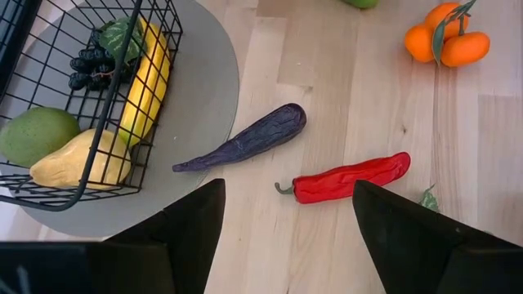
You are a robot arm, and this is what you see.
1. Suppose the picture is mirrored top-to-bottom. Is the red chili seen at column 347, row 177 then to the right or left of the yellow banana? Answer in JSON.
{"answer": "right"}
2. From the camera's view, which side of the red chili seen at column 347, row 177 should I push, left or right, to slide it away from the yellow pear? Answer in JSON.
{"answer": "left"}
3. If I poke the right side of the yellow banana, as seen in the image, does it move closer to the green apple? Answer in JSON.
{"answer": "yes"}
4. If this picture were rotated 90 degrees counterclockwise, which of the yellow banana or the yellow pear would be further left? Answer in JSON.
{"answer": "the yellow banana"}
